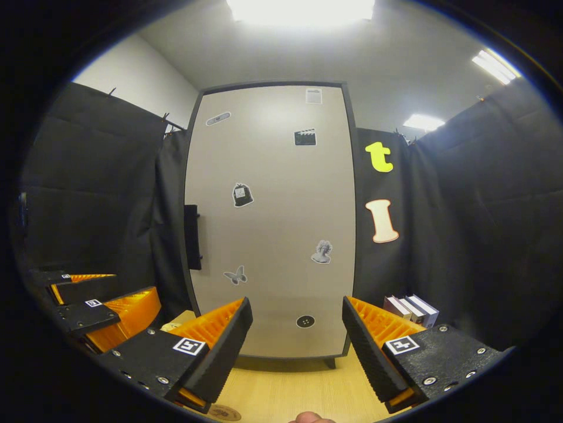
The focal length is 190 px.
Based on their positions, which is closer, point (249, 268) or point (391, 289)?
point (249, 268)

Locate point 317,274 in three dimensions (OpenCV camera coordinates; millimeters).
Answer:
(69, 139, 343)

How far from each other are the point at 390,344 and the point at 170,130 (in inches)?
67.67

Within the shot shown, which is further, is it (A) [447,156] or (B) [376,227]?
(B) [376,227]

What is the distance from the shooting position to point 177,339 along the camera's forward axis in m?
0.064

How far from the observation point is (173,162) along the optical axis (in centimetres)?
112.7

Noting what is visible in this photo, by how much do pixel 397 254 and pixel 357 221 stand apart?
0.886m

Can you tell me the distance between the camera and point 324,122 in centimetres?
34.7

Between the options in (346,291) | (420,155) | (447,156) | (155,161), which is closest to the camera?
(346,291)

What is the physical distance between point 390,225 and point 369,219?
0.161m

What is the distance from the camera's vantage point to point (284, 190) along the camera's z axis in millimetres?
352

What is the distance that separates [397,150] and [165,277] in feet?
6.017

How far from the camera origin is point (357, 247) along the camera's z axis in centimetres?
33.7

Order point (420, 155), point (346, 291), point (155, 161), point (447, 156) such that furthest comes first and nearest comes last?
1. point (155, 161)
2. point (420, 155)
3. point (447, 156)
4. point (346, 291)

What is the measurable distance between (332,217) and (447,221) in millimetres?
791

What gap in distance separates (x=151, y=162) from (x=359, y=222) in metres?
1.351

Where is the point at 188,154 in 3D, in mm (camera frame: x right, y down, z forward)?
(-208, -142, 366)

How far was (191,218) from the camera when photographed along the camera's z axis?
34.9 centimetres

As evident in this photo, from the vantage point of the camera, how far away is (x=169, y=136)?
116.1 centimetres

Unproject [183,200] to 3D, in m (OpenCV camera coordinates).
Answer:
(-0.207, -0.027, 0.359)

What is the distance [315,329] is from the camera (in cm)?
33.6

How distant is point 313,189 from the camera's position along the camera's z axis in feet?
1.140

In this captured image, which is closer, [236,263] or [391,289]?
[236,263]
